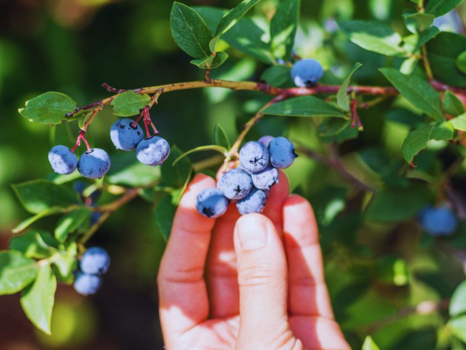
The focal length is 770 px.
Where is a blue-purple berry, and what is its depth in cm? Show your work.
Pixel: (235, 184)
Opposite edges: (217, 186), (252, 182)
Apparent span = sqrt((252 - 217)**2 + (186 - 182)**2) = 35 px
Real span ~ 1.4 cm
Depth = focal length * real span / apparent span = 770 * 1.4 / 35 = 30.8 cm
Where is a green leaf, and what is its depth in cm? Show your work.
Pixel: (304, 108)
Opposite edges: (264, 109), (344, 113)
Apparent span = sqrt((344 - 264)**2 + (113 - 109)**2) = 80 px
Real span ~ 3.2 cm
Depth = focal length * real span / apparent span = 770 * 3.2 / 80 = 30.8 cm
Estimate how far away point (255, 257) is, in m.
0.304
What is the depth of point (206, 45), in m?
0.298
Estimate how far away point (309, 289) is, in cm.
35.3
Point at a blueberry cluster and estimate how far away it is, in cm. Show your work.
Pixel: (249, 178)
Opposite edges: (206, 215), (289, 141)
Apparent span = sqrt((289 - 206)**2 + (215 - 141)**2) = 111 px
Real span ~ 4.4 cm
Depth = focal length * real span / apparent span = 770 * 4.4 / 111 = 30.5 cm
